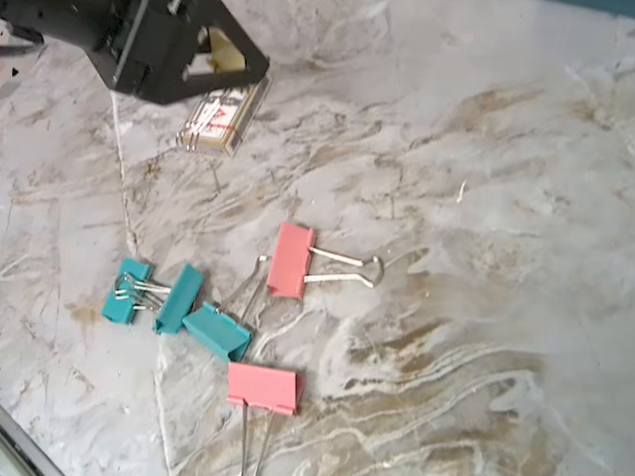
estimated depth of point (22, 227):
21.6 inches.
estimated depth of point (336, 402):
14.4 inches.
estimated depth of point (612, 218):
14.5 inches.
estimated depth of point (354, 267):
16.0 inches.
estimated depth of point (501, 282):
14.6 inches.
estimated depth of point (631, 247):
14.1 inches.
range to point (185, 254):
18.1 inches.
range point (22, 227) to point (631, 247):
21.0 inches.
